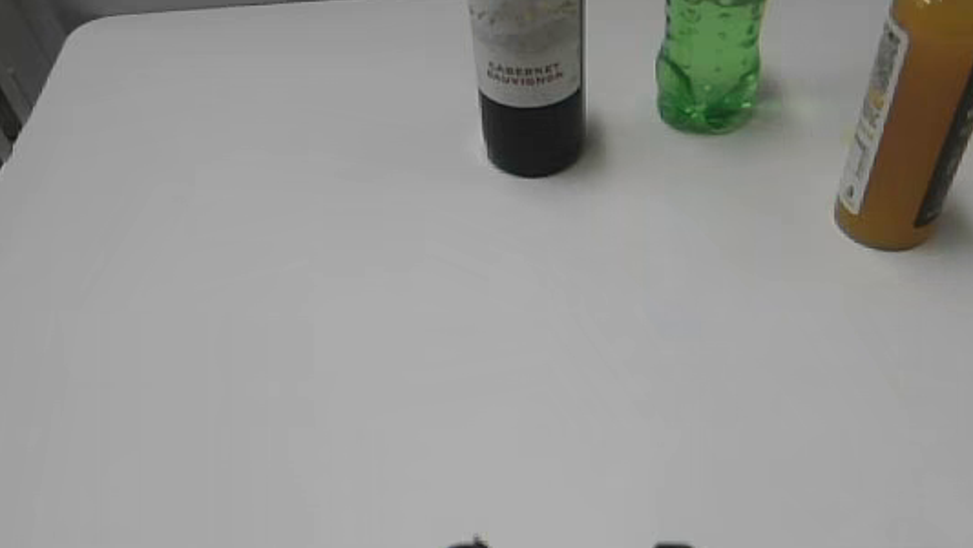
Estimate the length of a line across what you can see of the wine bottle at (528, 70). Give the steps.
Physical size ≈ 6.0 cm
Opposite edges: (477, 70), (583, 70)
Size in pixels = 583 − 477 = 106 px
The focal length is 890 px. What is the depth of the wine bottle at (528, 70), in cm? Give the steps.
Depth = focal length × physical size / size in pixels = 890 × 6.0 / 106 = 50.4 cm
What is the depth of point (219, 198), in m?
0.550
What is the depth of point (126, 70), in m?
0.650
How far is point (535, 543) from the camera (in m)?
0.384
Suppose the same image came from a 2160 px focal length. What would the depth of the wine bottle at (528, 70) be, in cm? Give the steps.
Depth = focal length × physical size / size in pixels = 2160 × 6.0 / 106 = 122.3 cm
